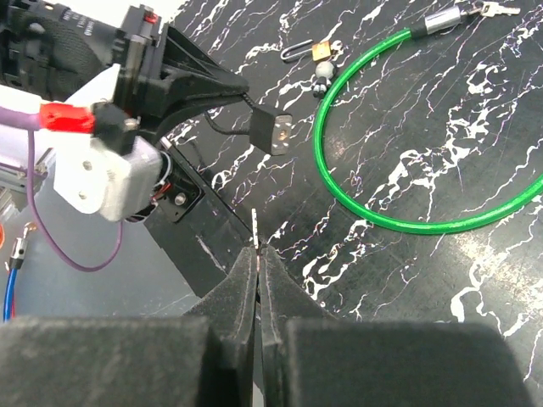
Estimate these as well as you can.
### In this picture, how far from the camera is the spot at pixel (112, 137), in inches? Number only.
6.6

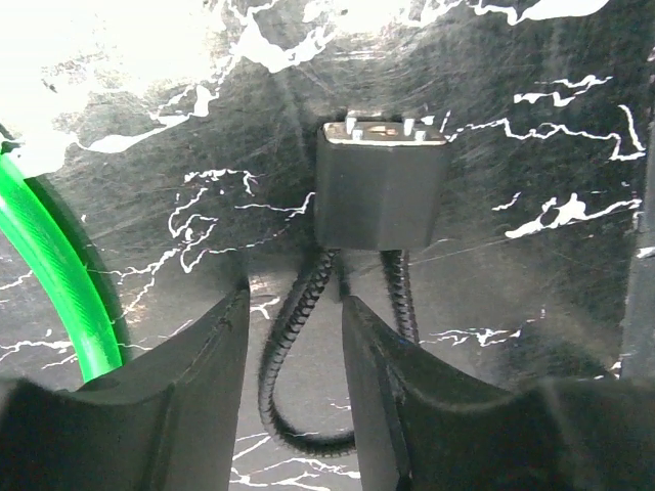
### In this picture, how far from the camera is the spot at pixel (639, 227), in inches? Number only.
6.2

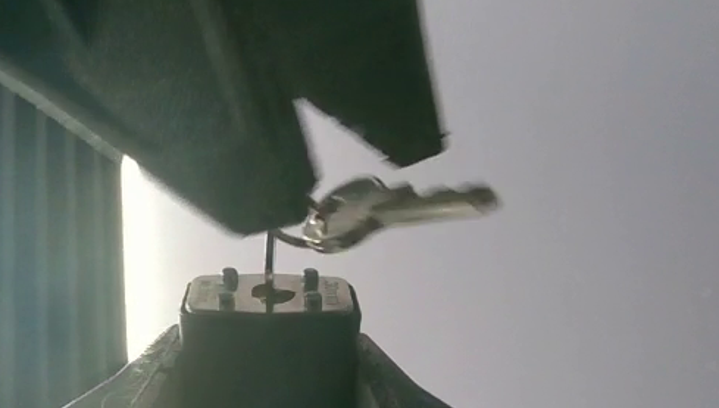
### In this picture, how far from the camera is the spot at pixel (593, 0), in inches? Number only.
29.9

